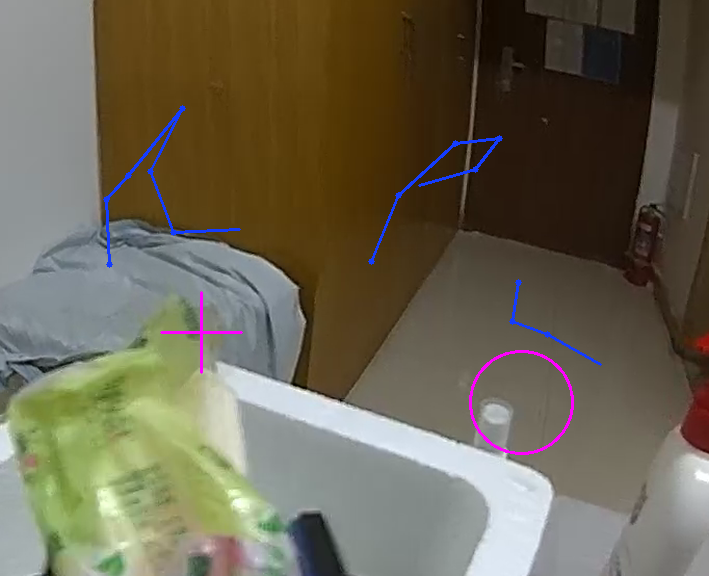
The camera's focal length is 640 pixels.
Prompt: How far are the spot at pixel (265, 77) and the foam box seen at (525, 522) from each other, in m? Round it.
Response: Approximately 1.3 m

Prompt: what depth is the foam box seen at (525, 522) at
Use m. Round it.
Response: Approximately 0.2 m

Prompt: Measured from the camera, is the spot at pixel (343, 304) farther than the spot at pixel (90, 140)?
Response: Yep

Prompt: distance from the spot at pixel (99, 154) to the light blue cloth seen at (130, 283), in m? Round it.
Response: Approximately 0.4 m

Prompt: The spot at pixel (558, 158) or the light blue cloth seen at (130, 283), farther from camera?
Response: The spot at pixel (558, 158)

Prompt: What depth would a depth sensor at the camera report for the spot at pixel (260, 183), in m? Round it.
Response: Approximately 1.4 m

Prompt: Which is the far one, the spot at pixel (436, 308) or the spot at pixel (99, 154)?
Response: The spot at pixel (436, 308)

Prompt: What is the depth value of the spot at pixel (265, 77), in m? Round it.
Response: Approximately 1.3 m

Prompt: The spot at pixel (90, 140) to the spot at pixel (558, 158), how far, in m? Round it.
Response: Approximately 2.8 m

